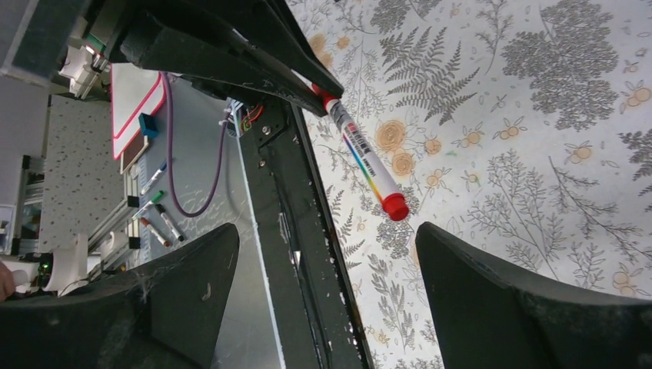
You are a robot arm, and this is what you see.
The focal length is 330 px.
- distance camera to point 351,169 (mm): 434
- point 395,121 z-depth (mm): 407
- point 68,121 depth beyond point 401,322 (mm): 1801
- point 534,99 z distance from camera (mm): 317
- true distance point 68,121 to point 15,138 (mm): 298
